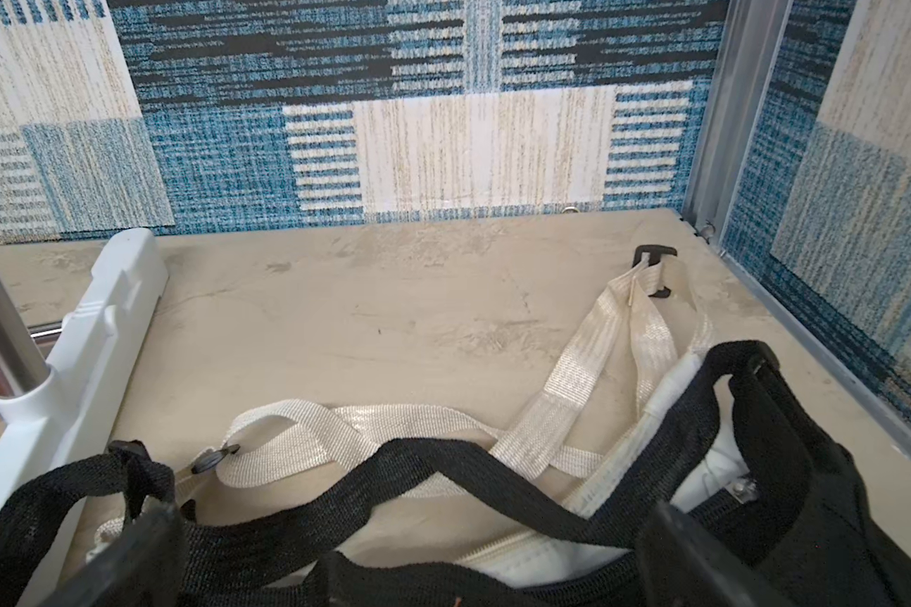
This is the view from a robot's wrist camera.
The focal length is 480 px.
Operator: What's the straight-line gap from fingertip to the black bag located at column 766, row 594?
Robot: Something like 58 mm.
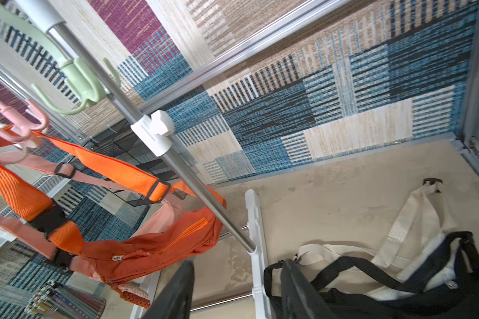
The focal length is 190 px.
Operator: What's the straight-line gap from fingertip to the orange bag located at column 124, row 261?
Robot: Something like 383 mm.
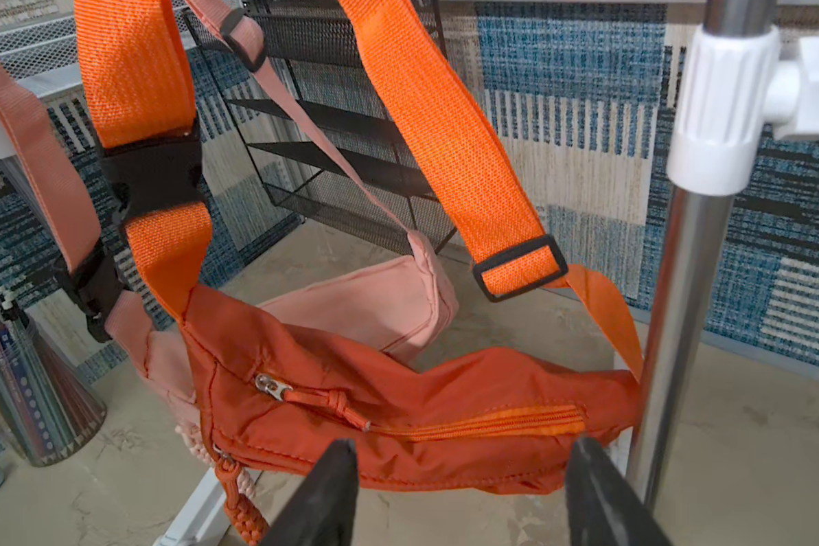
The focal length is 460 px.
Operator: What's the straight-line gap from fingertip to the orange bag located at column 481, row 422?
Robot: Something like 206 mm.
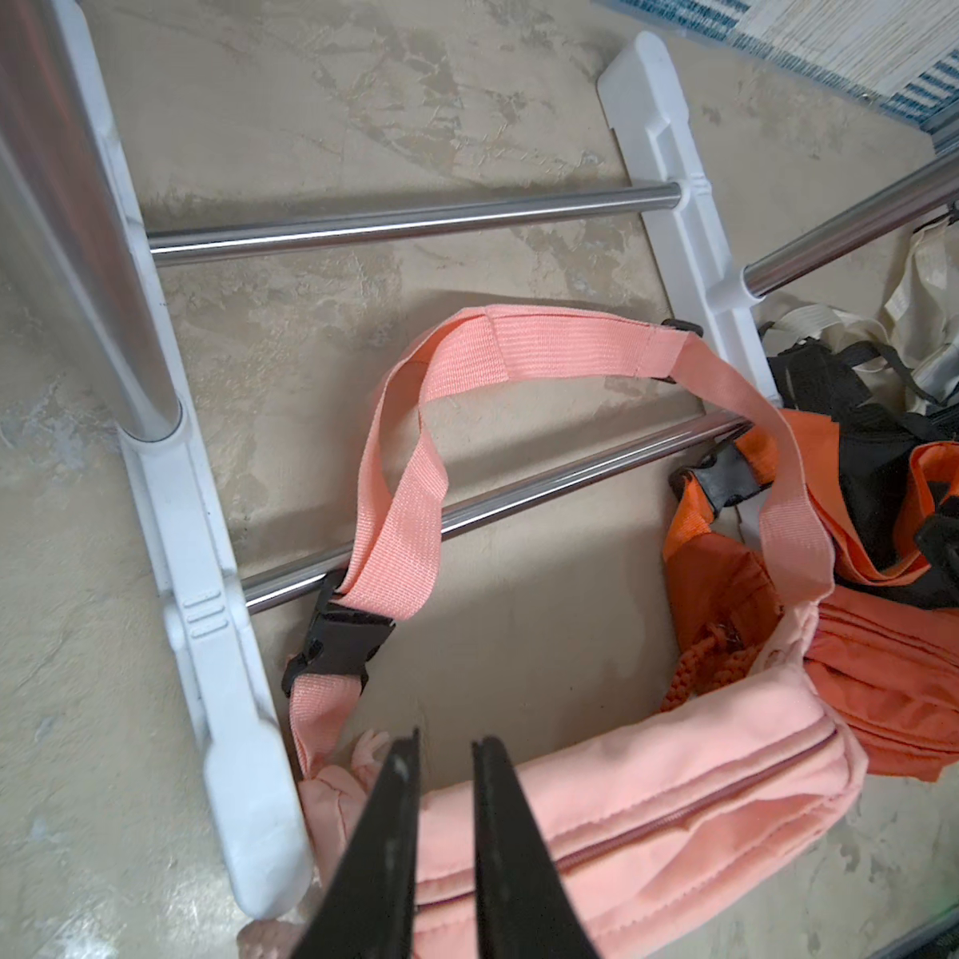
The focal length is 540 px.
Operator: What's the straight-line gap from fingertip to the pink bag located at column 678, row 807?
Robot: Something like 193 mm.
